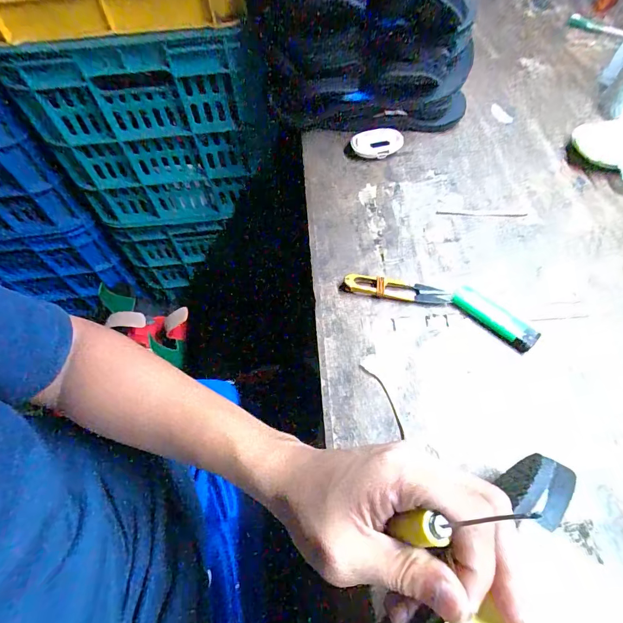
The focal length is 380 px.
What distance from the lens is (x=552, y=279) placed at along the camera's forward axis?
37.4 centimetres

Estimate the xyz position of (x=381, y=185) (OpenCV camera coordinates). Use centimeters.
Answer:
(8.2, -14.7, 44.3)

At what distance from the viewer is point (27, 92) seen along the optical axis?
18.78 inches

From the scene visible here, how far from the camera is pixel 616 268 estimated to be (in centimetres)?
37.8

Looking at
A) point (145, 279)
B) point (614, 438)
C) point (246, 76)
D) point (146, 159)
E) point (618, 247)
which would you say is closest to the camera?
point (614, 438)

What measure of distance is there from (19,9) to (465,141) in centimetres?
52.3

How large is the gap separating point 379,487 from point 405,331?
0.621 ft

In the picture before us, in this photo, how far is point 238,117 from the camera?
1.800 feet

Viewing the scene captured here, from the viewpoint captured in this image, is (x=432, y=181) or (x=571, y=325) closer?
(x=571, y=325)

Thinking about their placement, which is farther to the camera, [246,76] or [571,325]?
[246,76]

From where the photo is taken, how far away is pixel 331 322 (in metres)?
0.358

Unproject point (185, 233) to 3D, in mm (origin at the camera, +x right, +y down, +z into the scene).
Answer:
(-245, -151, 736)

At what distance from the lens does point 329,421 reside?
316 millimetres

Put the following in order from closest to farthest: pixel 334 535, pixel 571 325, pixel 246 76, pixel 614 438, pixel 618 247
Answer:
pixel 334 535 → pixel 614 438 → pixel 571 325 → pixel 618 247 → pixel 246 76

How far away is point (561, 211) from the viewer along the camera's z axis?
418 millimetres

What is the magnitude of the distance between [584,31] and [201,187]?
641mm

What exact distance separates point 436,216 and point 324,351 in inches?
8.02

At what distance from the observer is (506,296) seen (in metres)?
0.365

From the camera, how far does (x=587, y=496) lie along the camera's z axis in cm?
27.9

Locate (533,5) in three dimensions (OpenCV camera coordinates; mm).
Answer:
(360, -495, 613)

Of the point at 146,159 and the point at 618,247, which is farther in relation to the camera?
the point at 146,159

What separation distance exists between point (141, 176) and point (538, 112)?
589 millimetres

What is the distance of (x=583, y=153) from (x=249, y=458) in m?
0.497
